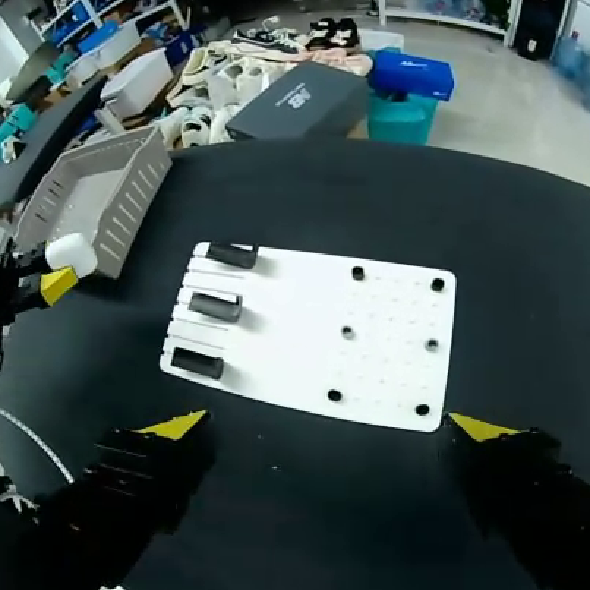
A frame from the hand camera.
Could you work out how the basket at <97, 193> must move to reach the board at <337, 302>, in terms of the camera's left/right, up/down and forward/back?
Right: 17.9 in, down: 8.3 in and back: 5.7 in
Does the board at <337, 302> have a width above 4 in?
Yes
